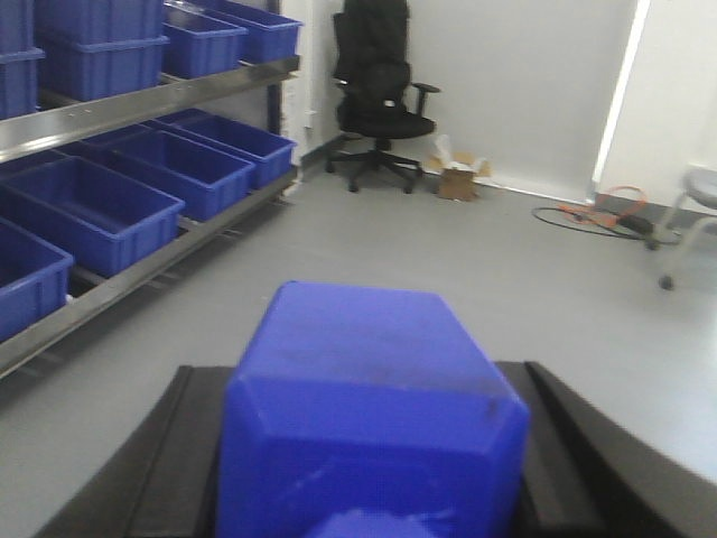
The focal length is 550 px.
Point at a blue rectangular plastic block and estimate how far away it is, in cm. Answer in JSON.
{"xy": [34, 266], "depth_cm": 153.3}
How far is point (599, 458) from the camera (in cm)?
7.8
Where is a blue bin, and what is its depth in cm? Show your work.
Pixel: (364, 402)
Edges: (224, 408), (528, 420)
Span in the image = √((528 - 224)² + (420 - 408)²) = 304 px
Physical span ≈ 4.2 cm
Distance = focal length · physical span / span in the image = 550 · 4.2 / 304 = 7.6 cm
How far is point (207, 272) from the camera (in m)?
2.216
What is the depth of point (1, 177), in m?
1.725
